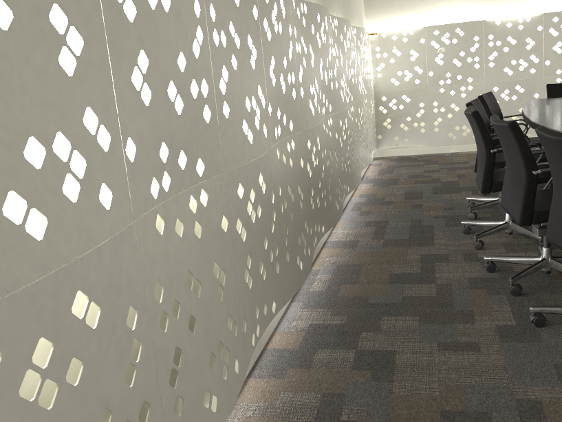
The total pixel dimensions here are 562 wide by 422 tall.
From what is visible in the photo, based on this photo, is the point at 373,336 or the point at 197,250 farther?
the point at 373,336

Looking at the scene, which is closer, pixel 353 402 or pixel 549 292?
pixel 353 402

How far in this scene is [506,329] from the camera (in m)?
2.34

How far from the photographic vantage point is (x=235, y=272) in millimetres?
1902

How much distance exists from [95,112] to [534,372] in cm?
163

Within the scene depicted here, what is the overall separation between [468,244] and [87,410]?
2794mm

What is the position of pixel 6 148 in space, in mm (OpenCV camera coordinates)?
(-399, -91, 886)

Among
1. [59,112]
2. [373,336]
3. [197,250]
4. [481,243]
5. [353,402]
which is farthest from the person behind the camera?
[481,243]

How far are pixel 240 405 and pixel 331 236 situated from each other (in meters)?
2.05

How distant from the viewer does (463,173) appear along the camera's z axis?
567cm

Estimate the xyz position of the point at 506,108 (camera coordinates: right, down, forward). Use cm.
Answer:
(244, -111, 663)

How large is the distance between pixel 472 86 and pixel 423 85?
0.52 meters

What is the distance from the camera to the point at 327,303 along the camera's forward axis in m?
2.78

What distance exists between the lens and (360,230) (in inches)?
158

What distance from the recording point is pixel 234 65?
2.17 meters

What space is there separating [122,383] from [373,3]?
6.37 m

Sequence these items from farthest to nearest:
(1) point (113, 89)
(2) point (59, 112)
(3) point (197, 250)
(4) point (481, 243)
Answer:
(4) point (481, 243)
(3) point (197, 250)
(1) point (113, 89)
(2) point (59, 112)

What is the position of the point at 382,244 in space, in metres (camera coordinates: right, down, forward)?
(0.60, 0.20, 3.62)

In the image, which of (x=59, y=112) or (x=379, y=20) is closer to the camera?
(x=59, y=112)

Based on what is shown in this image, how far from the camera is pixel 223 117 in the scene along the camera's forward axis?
1845mm

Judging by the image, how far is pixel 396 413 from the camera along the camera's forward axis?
1.84 metres

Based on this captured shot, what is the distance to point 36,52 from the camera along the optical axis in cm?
98

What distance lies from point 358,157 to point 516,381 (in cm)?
331
